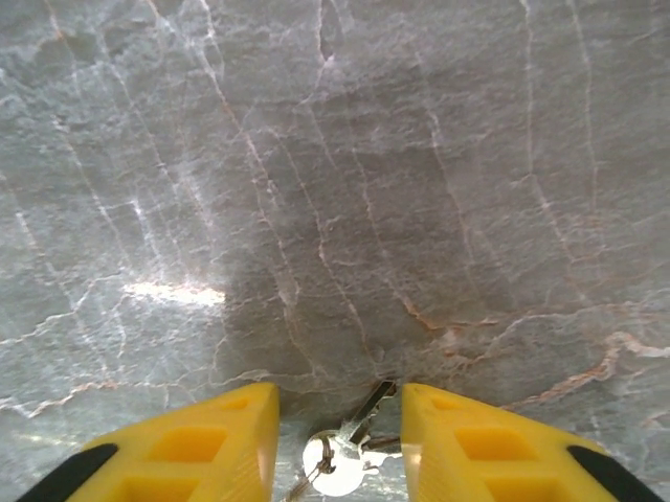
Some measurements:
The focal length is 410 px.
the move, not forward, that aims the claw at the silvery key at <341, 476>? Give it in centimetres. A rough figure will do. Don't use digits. zero centimetres to the right, two centimetres down
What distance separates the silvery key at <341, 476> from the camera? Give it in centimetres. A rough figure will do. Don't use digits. ten centimetres
